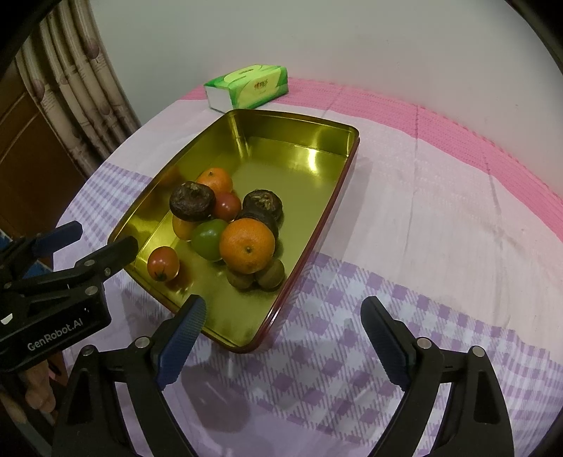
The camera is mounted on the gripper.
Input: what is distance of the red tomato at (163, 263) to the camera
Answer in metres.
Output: I'd estimate 0.168 metres.
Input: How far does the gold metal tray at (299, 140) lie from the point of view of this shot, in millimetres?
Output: Its depth is about 257 millimetres.
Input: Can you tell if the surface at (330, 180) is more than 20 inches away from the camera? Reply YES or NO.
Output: NO
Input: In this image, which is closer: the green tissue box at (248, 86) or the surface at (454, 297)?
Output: The surface at (454, 297), it seems.
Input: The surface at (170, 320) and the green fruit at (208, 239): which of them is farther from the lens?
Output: The green fruit at (208, 239) is farther.
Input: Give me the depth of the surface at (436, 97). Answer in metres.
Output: 0.280 metres.
